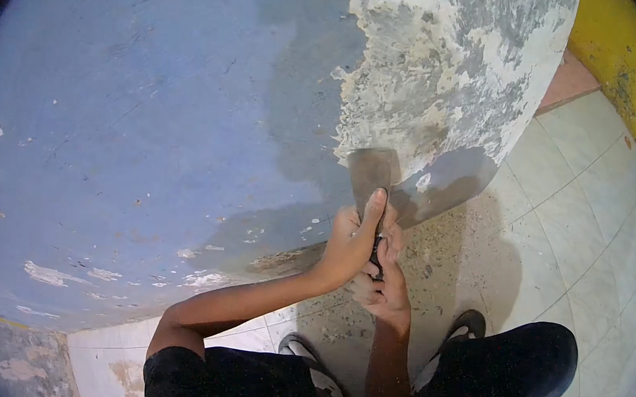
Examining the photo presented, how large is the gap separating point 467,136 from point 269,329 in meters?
0.70

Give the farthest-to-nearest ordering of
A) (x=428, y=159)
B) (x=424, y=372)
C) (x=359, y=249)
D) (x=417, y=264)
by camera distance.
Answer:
(x=417, y=264), (x=424, y=372), (x=428, y=159), (x=359, y=249)

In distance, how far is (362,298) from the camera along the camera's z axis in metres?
0.31

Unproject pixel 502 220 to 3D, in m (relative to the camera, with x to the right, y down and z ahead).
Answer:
(0.557, 0.061, 0.580)

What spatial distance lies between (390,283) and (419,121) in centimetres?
20.2

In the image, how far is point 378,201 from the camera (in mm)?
267

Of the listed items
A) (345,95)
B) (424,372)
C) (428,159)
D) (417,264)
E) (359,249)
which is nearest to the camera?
(345,95)

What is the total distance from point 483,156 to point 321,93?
1.255 ft

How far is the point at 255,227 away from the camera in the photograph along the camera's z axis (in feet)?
1.19

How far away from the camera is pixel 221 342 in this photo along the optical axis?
662 millimetres

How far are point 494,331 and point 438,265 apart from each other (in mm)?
268

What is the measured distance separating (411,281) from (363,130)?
0.51 meters

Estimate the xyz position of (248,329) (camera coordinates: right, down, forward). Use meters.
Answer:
(-0.218, 0.406, 0.659)

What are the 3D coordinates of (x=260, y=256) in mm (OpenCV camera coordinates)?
(-121, 121, 489)

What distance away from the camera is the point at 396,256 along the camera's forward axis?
271 mm

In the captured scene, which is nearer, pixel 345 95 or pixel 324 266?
pixel 345 95

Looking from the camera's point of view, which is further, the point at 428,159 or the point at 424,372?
the point at 424,372

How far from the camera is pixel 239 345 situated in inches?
25.33

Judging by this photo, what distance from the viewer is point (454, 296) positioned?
54.8 centimetres

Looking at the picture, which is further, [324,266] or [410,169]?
[410,169]

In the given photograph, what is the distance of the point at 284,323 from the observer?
0.64 metres

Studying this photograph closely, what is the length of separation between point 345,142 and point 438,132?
13.3 centimetres

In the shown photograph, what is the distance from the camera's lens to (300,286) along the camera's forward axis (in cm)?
28.5
